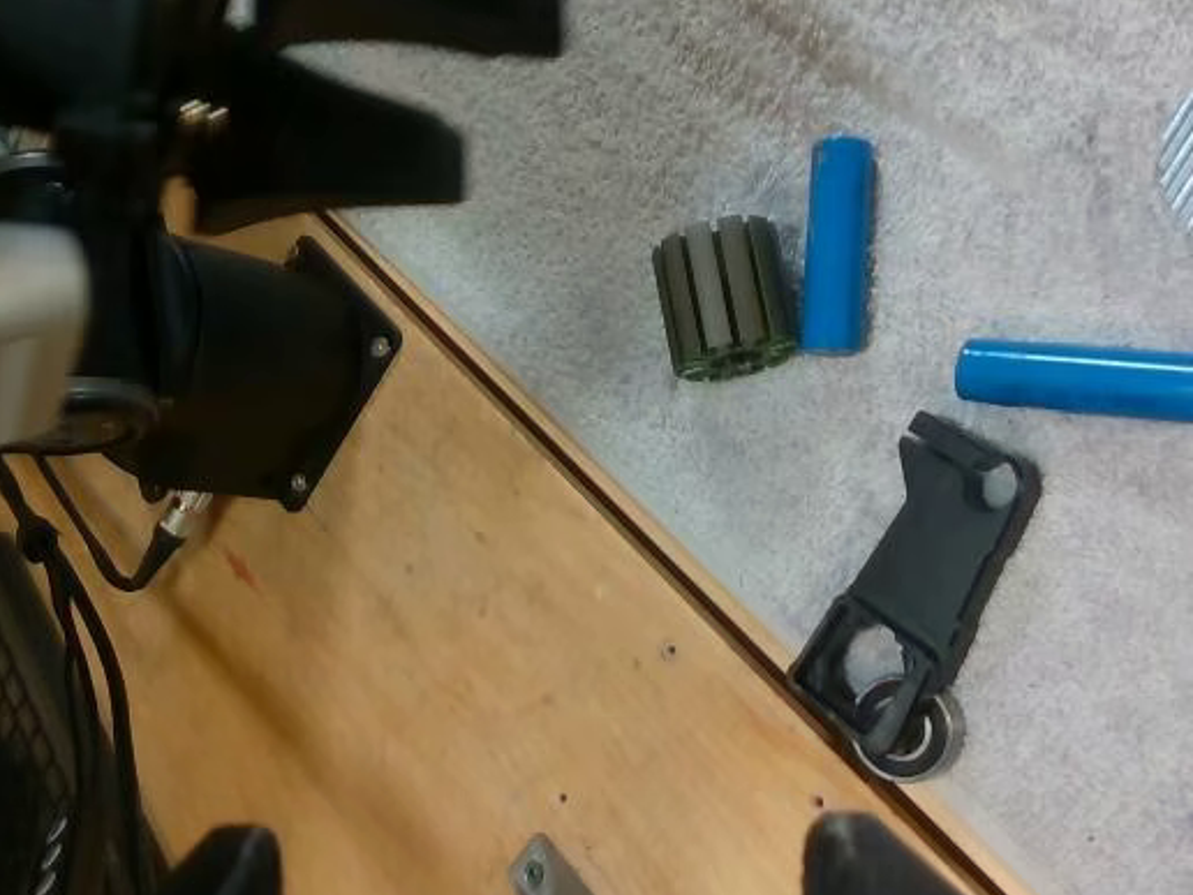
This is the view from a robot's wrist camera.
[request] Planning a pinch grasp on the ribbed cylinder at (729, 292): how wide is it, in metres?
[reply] 0.043
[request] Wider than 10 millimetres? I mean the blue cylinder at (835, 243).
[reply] Yes
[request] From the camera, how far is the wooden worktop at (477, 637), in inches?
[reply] 20.7
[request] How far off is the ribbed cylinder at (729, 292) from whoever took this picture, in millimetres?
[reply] 430
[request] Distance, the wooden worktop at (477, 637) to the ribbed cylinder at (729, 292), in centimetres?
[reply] 16.7
